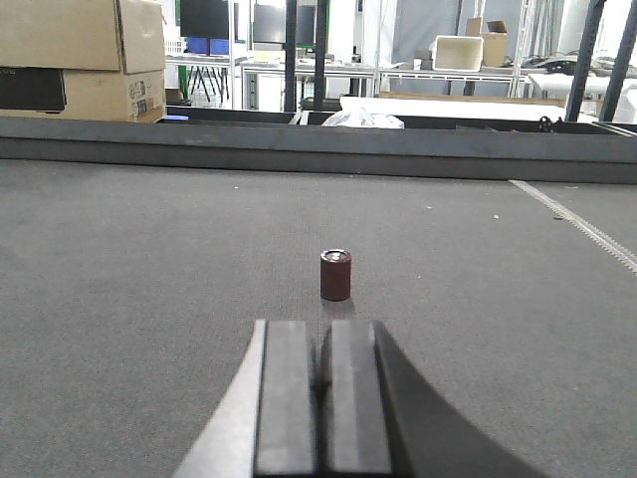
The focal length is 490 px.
<question>Give me the depth of point (245, 275).</question>
<answer>roughly 20.2 in</answer>
<question>Give me the depth of point (162, 156).</question>
<answer>roughly 35.2 in</answer>
<question>Give me the depth of the cylindrical capacitor @ (337, 276).</question>
<answer>roughly 18.0 in</answer>
<question>Give me the depth of point (515, 261).</question>
<answer>roughly 22.5 in</answer>
<question>Give me the depth of point (406, 142).</question>
<answer>roughly 34.5 in</answer>
